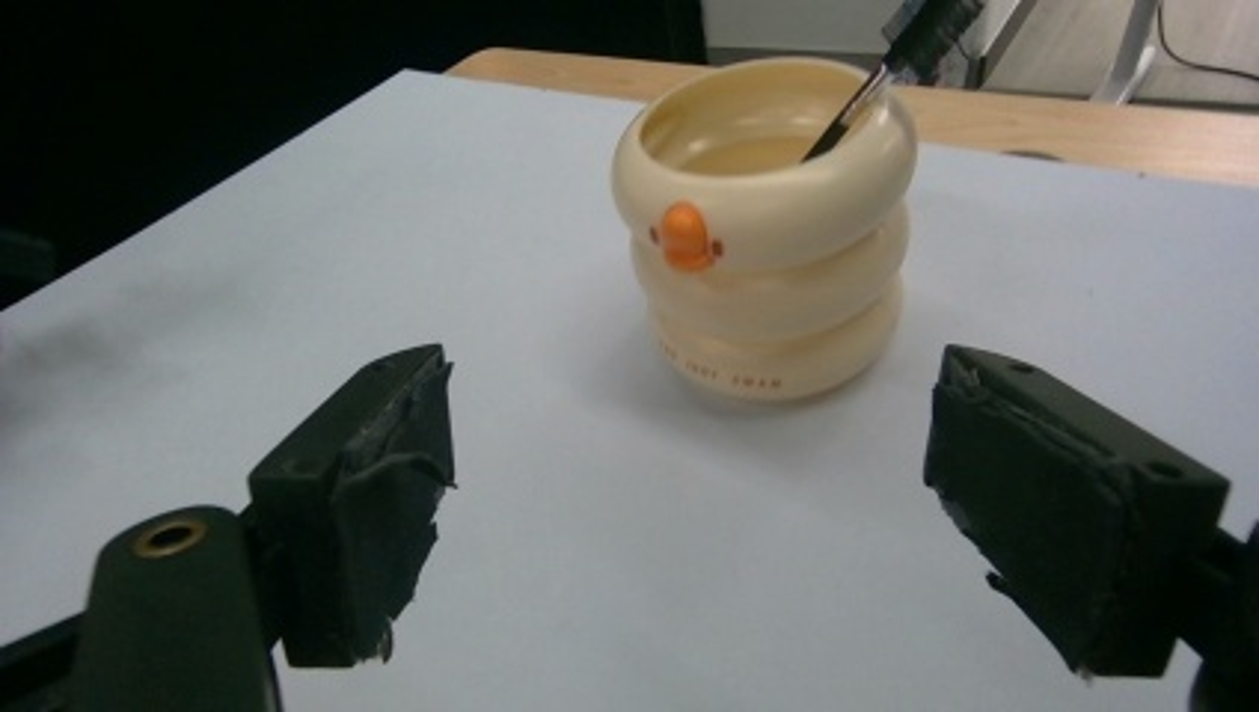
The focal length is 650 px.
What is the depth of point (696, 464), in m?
0.242
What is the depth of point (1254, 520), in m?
0.185
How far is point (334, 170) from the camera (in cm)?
50.2
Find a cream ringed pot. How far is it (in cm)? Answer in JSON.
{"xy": [770, 226], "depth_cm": 18.9}
